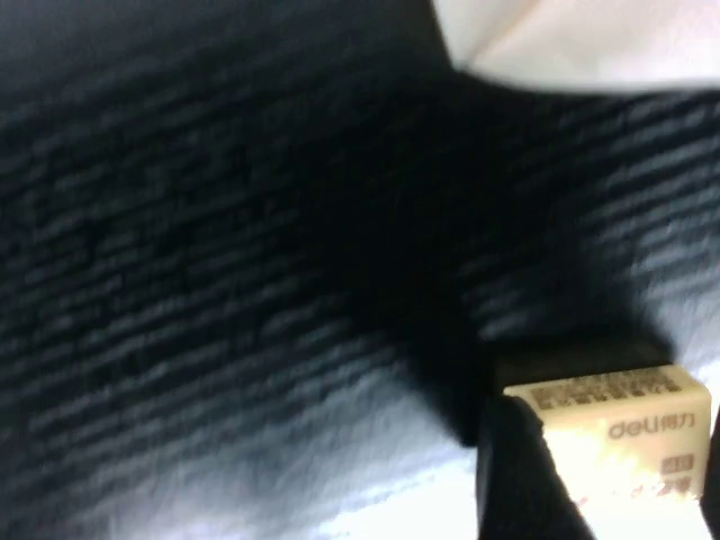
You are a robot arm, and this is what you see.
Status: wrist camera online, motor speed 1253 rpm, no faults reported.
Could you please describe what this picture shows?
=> A blurry close-up shows a dark, ridged surface with a small cream-coloured block printed with "deli" between dark gripper fingers at the lower right, and part of a pale object at the upper right.
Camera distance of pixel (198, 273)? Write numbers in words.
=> twelve centimetres
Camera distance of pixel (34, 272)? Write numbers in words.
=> twelve centimetres
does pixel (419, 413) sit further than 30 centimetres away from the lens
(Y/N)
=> N
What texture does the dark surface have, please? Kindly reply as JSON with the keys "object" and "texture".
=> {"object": "dark surface", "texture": "ridged, with roughly parallel lines"}
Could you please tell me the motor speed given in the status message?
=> The motor speed is 1253 rpm.
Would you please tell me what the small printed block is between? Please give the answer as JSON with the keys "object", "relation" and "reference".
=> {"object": "small printed block", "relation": "between", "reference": "dark gripper fingers"}
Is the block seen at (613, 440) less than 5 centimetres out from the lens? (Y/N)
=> N
